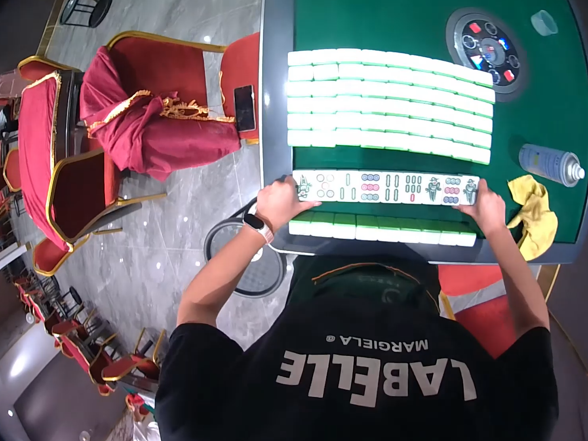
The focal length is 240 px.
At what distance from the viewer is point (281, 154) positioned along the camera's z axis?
1.559 feet

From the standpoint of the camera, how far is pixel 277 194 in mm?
436

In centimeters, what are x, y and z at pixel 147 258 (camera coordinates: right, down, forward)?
(-124.5, 31.3, 178.6)

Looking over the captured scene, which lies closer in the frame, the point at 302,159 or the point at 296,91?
the point at 296,91

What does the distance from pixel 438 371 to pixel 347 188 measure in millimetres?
347

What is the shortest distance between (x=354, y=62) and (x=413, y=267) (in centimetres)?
43.1

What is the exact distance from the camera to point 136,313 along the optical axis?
2.219 m

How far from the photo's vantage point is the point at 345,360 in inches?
8.65

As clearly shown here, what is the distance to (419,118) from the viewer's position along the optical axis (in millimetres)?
348

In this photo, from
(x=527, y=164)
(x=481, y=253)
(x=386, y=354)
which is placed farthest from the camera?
(x=481, y=253)

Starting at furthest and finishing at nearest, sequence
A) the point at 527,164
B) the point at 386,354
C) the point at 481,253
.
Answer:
the point at 481,253
the point at 527,164
the point at 386,354

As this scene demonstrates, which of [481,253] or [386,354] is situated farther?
[481,253]

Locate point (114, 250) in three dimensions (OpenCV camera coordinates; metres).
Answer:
(-1.746, 0.281, 1.889)

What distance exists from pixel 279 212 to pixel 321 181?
10.1cm

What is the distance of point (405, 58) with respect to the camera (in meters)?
0.314

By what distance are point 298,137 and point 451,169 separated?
1.007 feet

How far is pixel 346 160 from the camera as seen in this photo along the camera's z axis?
456 millimetres

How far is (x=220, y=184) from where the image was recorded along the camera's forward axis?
1402 millimetres

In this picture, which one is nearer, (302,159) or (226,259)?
(226,259)

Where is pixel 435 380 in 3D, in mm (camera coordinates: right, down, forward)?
(144, 167, 180)

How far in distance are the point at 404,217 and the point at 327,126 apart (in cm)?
24.7

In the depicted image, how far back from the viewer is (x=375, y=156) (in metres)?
0.434

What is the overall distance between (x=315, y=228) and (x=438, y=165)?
0.905 ft
